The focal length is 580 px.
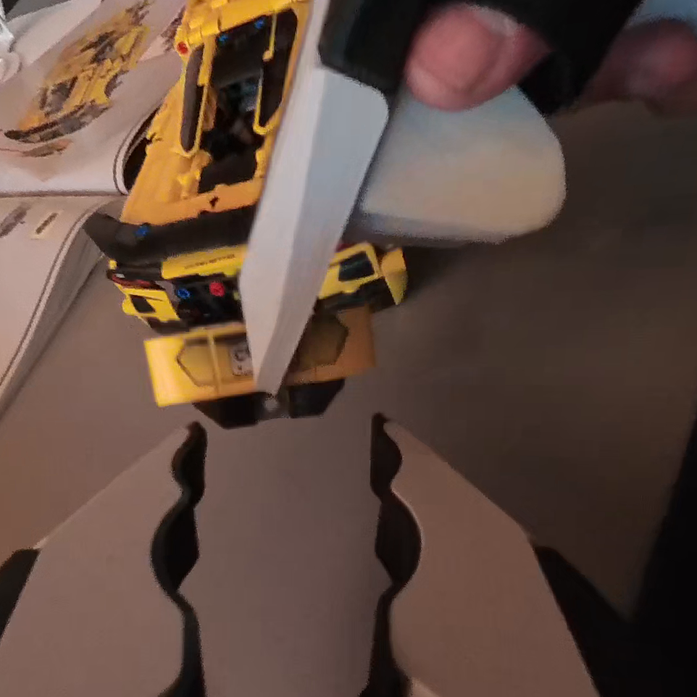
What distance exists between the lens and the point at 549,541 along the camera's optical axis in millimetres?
156

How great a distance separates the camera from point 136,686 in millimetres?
61

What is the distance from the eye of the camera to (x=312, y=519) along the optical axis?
0.600 ft

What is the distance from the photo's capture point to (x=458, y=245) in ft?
0.77

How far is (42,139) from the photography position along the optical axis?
0.39 m

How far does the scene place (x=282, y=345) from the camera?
132 mm

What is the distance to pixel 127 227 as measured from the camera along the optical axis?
0.22m

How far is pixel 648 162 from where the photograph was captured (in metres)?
0.23

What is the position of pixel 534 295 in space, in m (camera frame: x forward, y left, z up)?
(0.210, -0.060, 0.014)

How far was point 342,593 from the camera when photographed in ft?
0.54

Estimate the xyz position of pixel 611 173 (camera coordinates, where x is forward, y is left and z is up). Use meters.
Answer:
(0.232, -0.089, 0.055)

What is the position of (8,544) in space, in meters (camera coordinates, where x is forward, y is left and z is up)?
(0.220, 0.144, -0.082)
